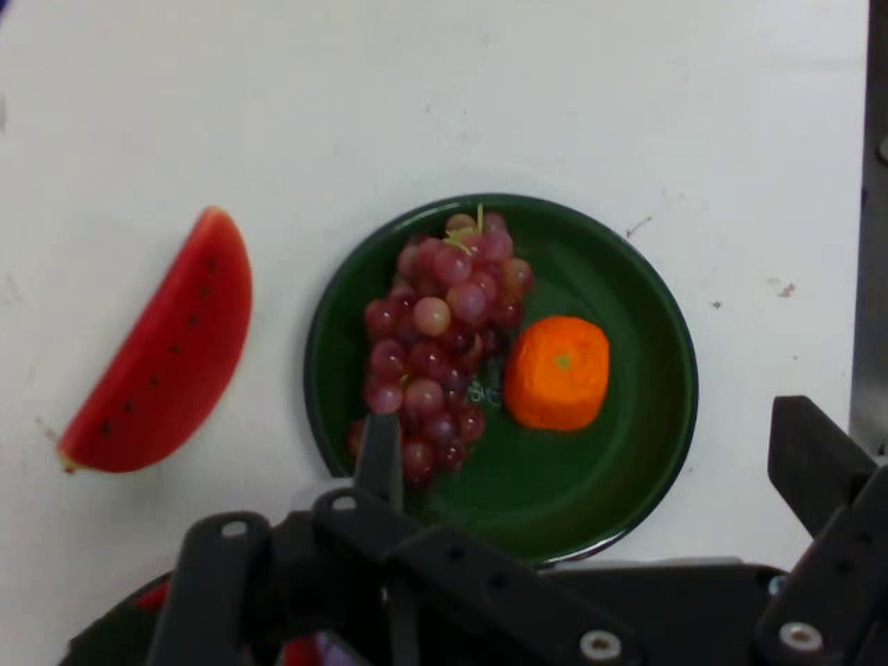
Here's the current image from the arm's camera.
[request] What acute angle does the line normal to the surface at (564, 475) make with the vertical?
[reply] 7°
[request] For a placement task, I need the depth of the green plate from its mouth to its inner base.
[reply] 3.3 centimetres
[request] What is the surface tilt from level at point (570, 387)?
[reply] 15°
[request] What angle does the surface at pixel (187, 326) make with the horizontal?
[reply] 60°
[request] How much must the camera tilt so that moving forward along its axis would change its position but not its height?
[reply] 70°
